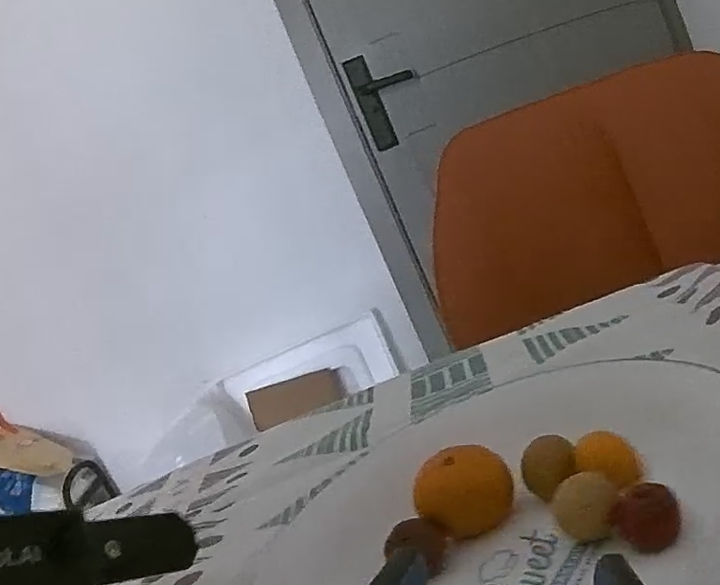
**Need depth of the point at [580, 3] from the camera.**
5.2 feet

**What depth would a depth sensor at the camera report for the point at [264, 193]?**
5.9 feet

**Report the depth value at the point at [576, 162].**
2.5 feet

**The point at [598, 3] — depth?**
5.2 feet

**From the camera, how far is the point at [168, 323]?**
6.2 feet

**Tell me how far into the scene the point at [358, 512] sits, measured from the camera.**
1.0 feet

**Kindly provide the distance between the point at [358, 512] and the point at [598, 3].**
5.3 feet

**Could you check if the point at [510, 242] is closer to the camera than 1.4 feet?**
No

